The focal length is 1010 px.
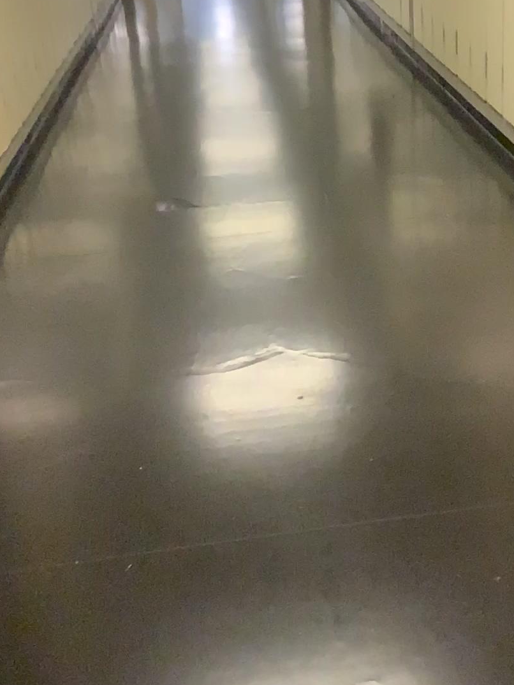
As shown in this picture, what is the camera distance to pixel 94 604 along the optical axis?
87.1 inches

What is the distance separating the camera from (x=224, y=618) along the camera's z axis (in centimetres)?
214

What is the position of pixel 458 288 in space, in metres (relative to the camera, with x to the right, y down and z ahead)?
(0.69, -0.18, 3.42)

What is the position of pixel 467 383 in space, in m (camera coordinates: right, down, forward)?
(0.60, 0.12, 2.86)

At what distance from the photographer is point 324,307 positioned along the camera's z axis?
339 cm

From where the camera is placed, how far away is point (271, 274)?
3.67 meters

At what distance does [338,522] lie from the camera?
2.37 metres

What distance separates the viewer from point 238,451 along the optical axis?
2673 mm

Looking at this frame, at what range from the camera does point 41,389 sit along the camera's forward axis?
10.1 ft

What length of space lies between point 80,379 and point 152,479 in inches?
24.4

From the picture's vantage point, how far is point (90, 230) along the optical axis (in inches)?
166

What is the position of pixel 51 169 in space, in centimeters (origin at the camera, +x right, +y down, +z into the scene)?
(-101, -85, 499)

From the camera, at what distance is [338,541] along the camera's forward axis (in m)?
2.31
